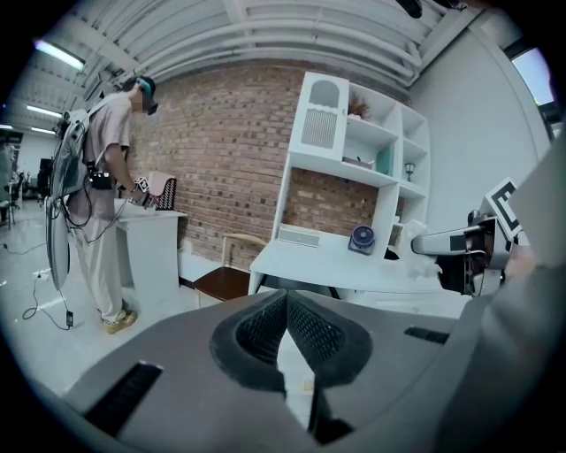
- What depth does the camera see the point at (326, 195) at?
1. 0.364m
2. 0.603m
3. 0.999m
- 3.
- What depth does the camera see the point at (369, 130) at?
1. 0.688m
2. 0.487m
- 1.
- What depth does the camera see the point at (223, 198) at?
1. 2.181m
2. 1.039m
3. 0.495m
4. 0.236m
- 2.
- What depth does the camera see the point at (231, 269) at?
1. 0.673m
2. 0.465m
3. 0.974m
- 3.
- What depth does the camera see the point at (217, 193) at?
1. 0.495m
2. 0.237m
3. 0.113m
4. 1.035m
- 4.
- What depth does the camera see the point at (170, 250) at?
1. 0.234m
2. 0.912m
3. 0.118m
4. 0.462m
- 2.
